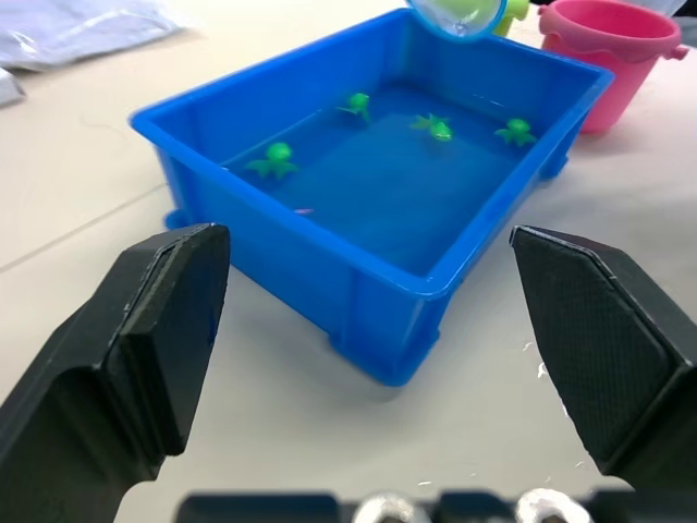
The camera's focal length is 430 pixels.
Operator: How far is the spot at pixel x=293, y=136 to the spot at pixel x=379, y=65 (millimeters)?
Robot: roughly 120 millimeters
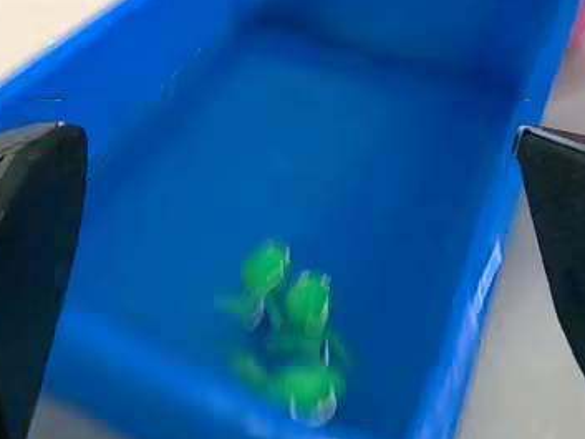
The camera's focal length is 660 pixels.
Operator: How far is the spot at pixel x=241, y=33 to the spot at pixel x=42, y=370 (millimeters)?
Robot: roughly 348 millimeters
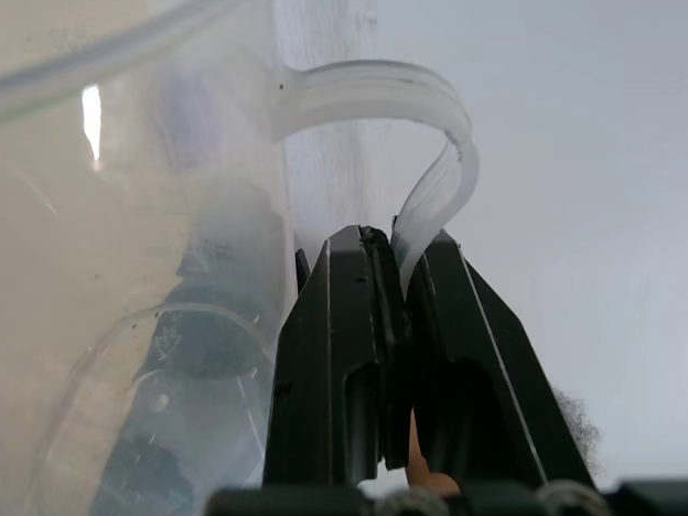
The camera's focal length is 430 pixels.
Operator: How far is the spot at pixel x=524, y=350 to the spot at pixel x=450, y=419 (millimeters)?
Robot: roughly 14 millimeters
